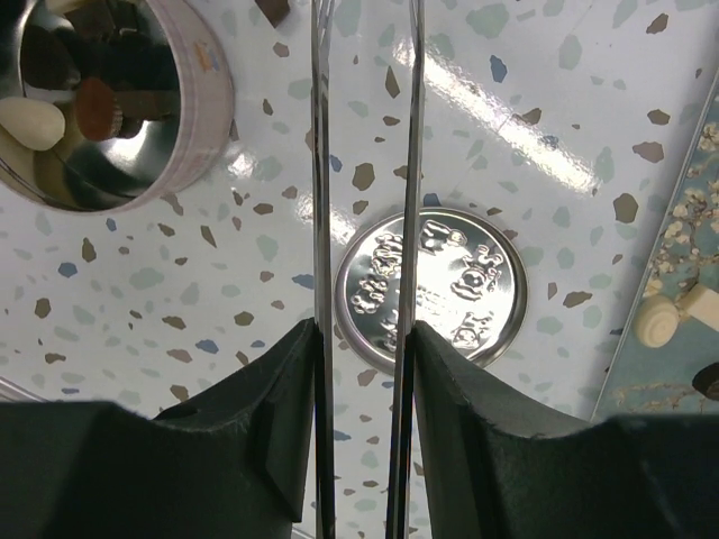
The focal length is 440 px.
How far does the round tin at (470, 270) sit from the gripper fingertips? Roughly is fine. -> Approximately 18 centimeters.
